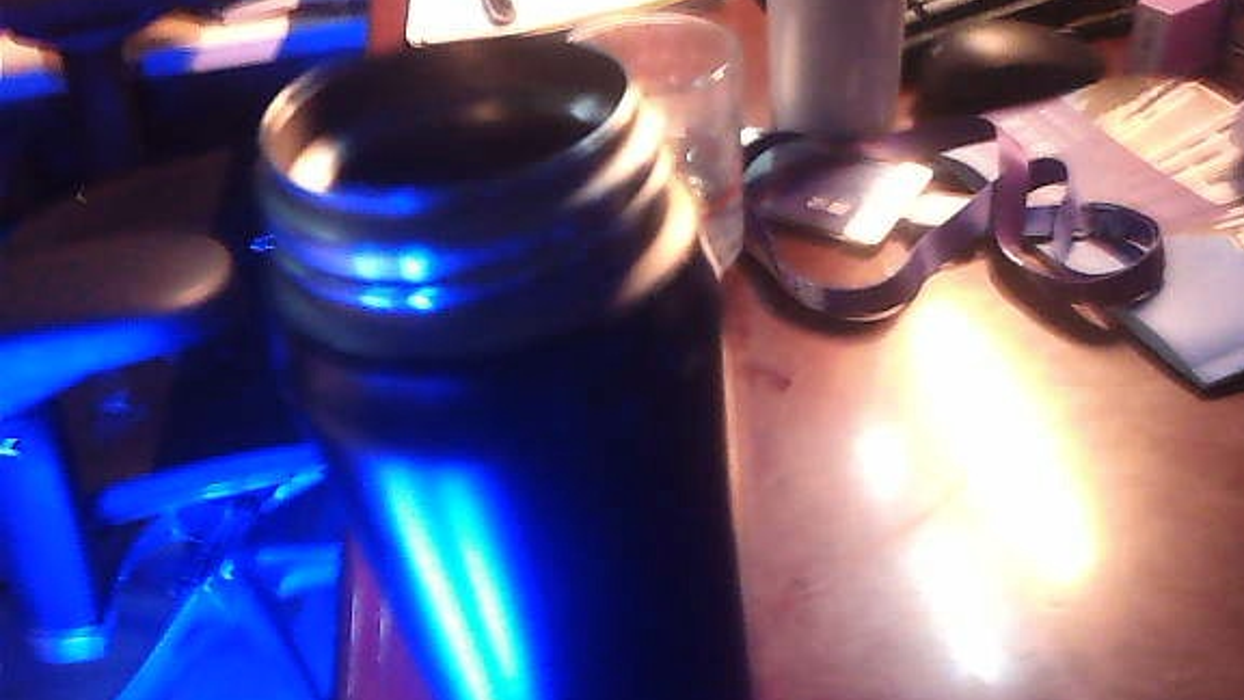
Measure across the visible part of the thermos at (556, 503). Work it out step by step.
Physical size ≈ 5.6 cm
Opposite edges: (354, 529), (727, 482)
Size in pixels = sqrt((727 - 354)^2 + (529 - 482)^2) = 376 px
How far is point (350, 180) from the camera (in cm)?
13.5
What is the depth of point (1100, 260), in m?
0.409
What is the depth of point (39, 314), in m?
0.546
